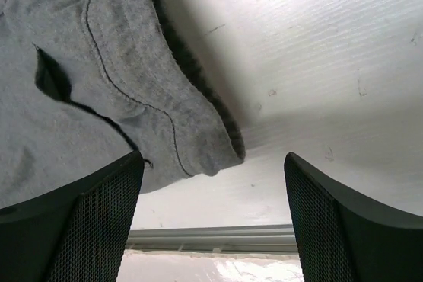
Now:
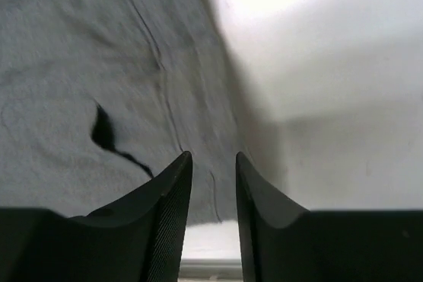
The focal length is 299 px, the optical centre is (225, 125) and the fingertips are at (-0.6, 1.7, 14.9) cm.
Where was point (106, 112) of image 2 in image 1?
[47, 53]
